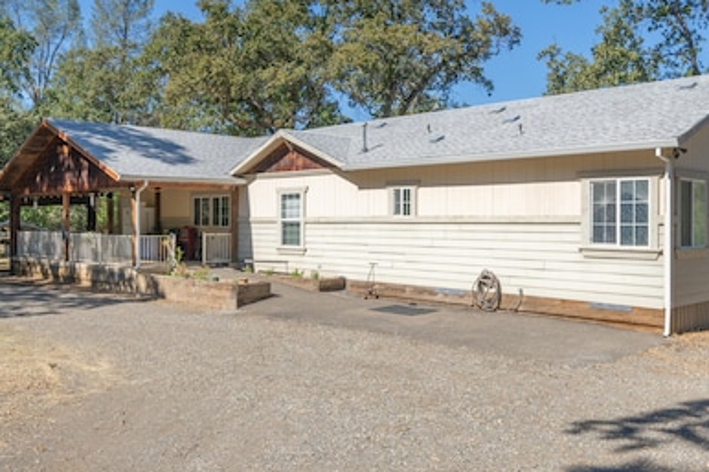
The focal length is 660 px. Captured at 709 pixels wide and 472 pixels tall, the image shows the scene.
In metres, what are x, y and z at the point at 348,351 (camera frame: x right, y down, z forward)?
(-0.08, 1.71, 9.87)

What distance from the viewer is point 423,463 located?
527cm

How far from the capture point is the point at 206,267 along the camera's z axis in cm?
1838

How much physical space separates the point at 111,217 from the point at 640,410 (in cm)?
1971

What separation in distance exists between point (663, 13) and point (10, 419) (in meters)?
28.5

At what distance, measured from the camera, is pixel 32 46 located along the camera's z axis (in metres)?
41.8

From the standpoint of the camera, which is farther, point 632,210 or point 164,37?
point 164,37

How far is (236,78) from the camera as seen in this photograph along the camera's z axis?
1198 inches

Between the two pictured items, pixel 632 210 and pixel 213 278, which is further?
pixel 213 278

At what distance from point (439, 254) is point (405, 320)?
101 inches

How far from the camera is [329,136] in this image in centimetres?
1826

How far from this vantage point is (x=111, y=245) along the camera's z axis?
18.9m

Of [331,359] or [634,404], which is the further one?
[331,359]

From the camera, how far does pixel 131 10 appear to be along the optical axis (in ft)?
151

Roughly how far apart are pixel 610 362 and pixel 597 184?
13.0ft

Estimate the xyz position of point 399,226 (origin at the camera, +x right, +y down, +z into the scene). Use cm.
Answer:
(106, -22, 1548)

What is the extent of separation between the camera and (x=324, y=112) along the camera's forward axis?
33.5m

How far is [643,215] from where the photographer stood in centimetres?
1116

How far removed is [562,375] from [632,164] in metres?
4.83

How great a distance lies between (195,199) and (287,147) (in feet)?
16.0

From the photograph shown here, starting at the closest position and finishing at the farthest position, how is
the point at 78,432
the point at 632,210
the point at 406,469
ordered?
the point at 406,469 < the point at 78,432 < the point at 632,210

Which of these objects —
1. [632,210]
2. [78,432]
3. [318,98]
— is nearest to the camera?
[78,432]

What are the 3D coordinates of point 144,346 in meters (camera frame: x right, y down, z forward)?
(-3.19, 1.68, 10.37)
